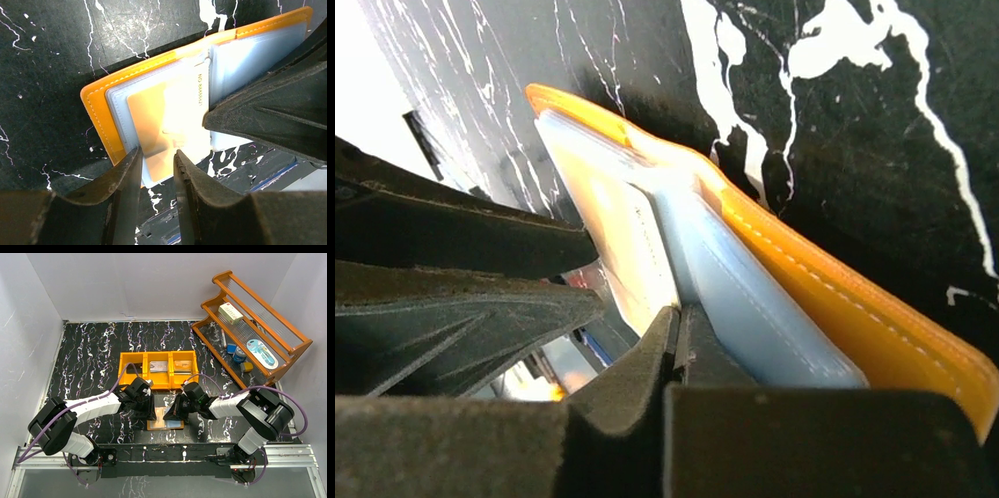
Q1. Is the holder near <862, 311> less than 50 millimetres away from the gripper tips or not?
1) No
2) Yes
A1. 1

